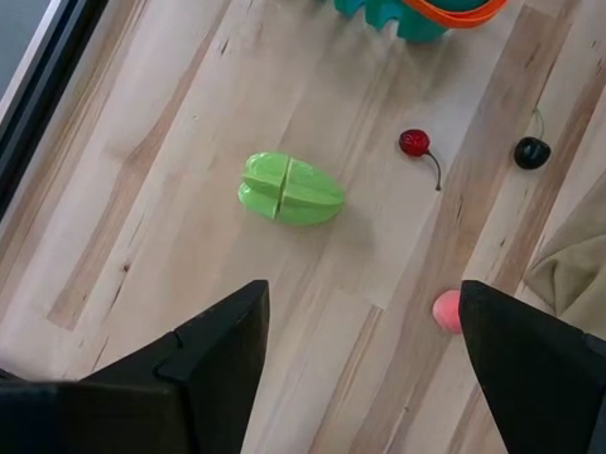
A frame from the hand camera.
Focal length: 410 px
farther from viewpoint the surface at column 562, row 298 vs the surface at column 530, row 361	The surface at column 562, row 298.
the surface at column 590, row 175/the surface at column 558, row 421 farther from lens	The surface at column 590, row 175.
estimated depth of the surface at column 433, row 419	0.31 metres.
straight-line distance the surface at column 73, row 109 to the surface at column 433, row 419	0.39 metres.
the surface at column 355, row 389 camera depth	0.32 metres.
measured depth of the surface at column 73, row 109	0.35 metres.
dist the surface at column 355, row 389 to the surface at column 590, row 175	0.25 metres.
measured distance the surface at column 562, row 298 to the surface at column 530, row 361	0.28 metres.
